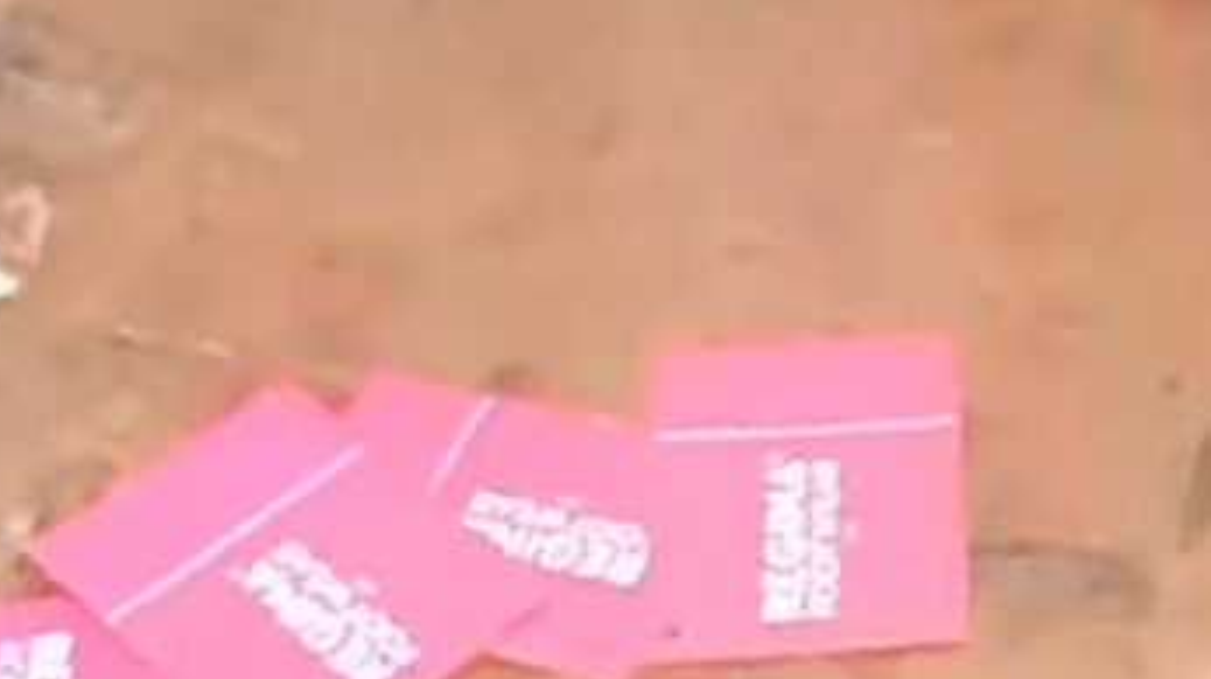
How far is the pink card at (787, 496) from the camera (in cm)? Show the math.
Opposite edges: (801, 337), (801, 657)
True span ≈ 5.6 cm
Span in the image = 657 − 337 = 320 px
Focal length ≈ 2620 px
Depth = focal length × true span ÷ span in the image = 2620 × 5.6 ÷ 320 = 45.8 cm
